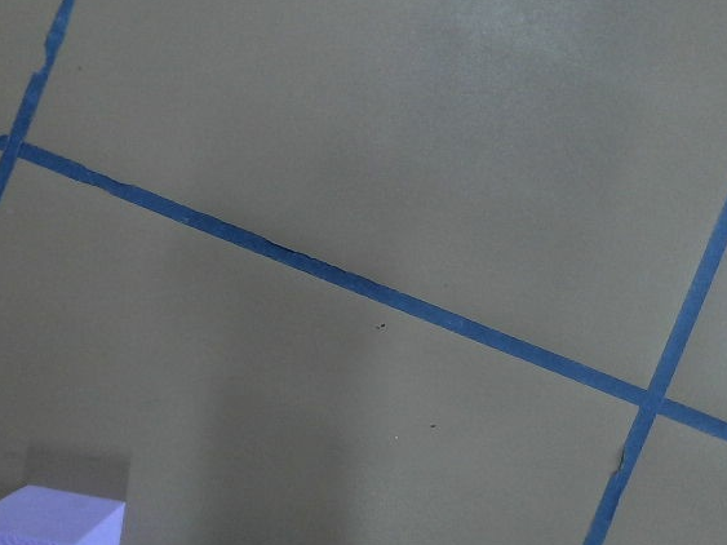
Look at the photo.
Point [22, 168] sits 0.355 meters from the camera.
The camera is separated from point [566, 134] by 0.342 meters.
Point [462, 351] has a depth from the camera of 0.343 meters.
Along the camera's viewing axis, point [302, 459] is 0.346 meters out.
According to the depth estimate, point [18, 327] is 0.354 meters from the camera.
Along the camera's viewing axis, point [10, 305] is 0.354 meters out.
